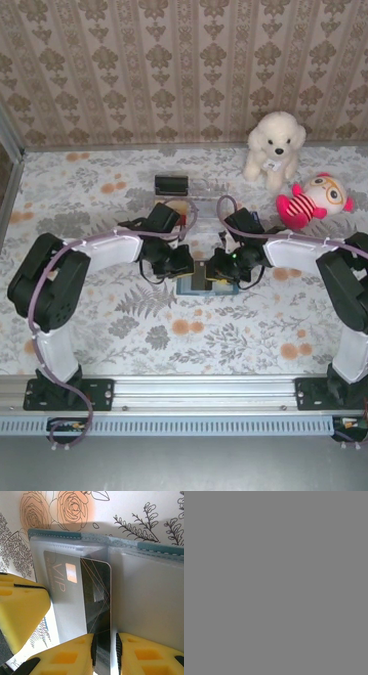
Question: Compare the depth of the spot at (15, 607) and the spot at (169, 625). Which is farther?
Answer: spot at (15, 607)

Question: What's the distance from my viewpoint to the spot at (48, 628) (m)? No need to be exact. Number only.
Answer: 0.16

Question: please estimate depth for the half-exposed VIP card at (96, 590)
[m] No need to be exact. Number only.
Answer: 0.08

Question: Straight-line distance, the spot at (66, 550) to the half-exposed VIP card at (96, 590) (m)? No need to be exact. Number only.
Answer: 0.03

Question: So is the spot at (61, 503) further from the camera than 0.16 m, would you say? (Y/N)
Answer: N

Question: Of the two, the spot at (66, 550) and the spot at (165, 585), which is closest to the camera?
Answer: spot at (165, 585)

